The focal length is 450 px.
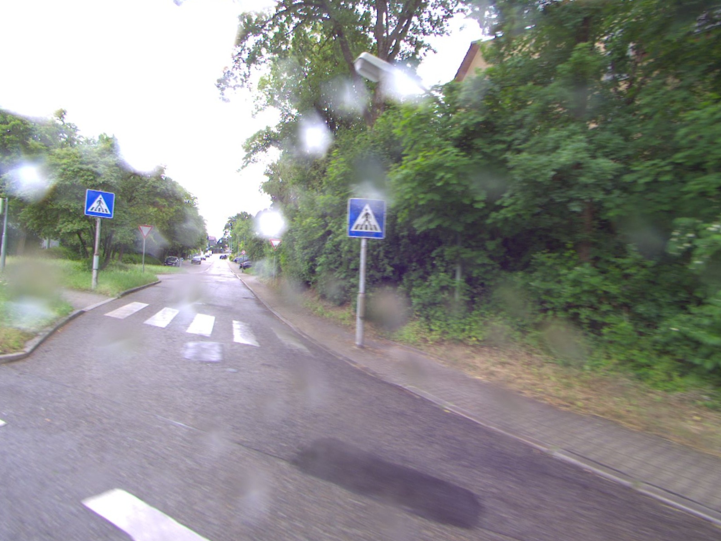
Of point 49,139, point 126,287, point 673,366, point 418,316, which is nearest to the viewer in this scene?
point 673,366

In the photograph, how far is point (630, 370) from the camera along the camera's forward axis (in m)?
7.19

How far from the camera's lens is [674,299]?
737 cm

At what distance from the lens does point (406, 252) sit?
11375 mm

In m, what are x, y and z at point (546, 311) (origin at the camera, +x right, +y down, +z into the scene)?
(3.58, 0.77, 8.79)

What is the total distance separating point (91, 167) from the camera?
1597cm

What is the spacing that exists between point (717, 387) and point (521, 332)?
3.10 m

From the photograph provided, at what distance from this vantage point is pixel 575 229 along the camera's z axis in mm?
8797

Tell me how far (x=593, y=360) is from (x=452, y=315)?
2.94m

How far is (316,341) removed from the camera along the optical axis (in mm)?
10246

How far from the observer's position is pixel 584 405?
21.1ft

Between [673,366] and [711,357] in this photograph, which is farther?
[673,366]

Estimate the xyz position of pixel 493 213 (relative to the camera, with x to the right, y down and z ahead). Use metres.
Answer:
(2.49, -1.02, 8.58)

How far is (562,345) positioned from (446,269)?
11.0 feet

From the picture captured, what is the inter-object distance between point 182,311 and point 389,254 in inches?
253

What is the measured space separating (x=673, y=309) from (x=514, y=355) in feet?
8.39

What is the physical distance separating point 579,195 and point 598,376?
2793mm

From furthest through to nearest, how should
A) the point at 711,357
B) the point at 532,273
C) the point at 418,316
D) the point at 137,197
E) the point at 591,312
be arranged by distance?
the point at 137,197 > the point at 418,316 > the point at 532,273 > the point at 591,312 > the point at 711,357

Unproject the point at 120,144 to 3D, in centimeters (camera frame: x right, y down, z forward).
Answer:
(-975, -490, 1786)

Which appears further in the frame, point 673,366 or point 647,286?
point 647,286

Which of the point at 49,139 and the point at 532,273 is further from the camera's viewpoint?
the point at 49,139

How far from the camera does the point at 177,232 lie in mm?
64794

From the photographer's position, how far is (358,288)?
42.4 ft
